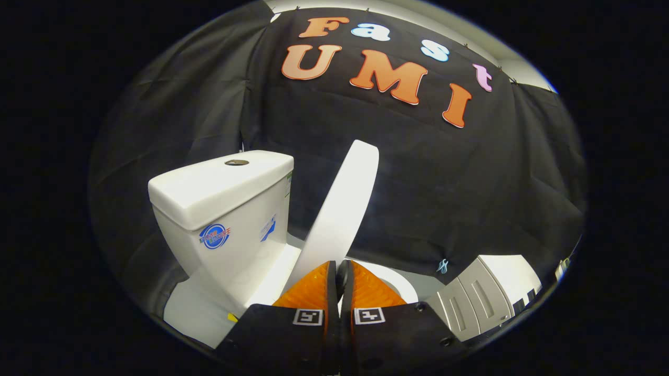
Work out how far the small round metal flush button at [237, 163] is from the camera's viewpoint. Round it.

31 centimeters.

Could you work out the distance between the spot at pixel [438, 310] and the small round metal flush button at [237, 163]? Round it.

106 centimeters.

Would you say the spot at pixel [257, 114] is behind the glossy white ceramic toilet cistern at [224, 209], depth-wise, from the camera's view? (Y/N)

Y.

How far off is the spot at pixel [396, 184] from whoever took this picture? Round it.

100 centimeters.

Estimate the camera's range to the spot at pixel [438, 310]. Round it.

52 centimeters.

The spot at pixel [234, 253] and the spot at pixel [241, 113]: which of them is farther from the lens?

The spot at pixel [241, 113].

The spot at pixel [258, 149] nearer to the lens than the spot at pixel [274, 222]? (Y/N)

N.

